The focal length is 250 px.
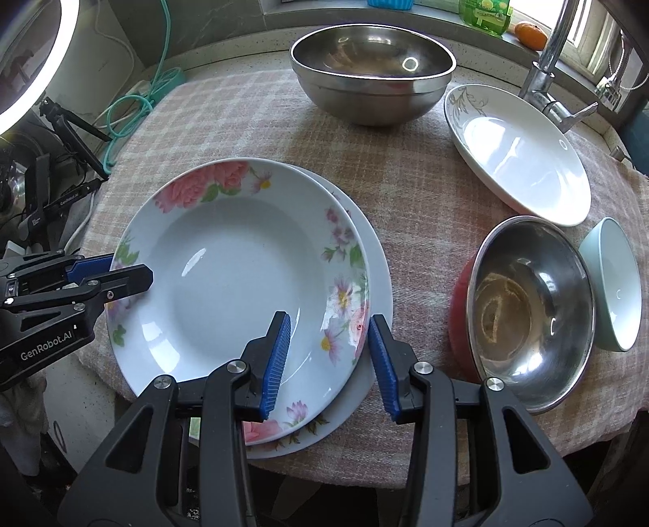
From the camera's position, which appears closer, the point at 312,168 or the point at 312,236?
the point at 312,236

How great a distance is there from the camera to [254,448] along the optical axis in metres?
0.11

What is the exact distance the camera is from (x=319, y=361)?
122mm

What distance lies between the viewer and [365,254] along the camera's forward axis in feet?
0.41

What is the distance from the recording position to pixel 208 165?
151mm

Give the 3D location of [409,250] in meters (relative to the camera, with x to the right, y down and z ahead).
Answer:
(0.059, -0.004, 0.167)

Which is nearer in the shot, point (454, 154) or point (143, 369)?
point (143, 369)

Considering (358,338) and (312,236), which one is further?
(312,236)

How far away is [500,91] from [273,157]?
0.884 feet

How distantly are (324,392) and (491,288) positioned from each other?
0.12 meters

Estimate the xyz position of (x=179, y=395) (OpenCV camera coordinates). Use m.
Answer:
(-0.048, 0.046, 0.062)

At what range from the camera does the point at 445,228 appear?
17.0 centimetres

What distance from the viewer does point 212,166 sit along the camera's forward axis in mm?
152

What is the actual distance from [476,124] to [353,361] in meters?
0.26

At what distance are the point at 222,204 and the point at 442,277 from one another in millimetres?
161

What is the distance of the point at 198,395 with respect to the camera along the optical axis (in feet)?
0.21

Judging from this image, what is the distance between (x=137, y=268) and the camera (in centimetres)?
13.2

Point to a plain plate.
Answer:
(375, 276)
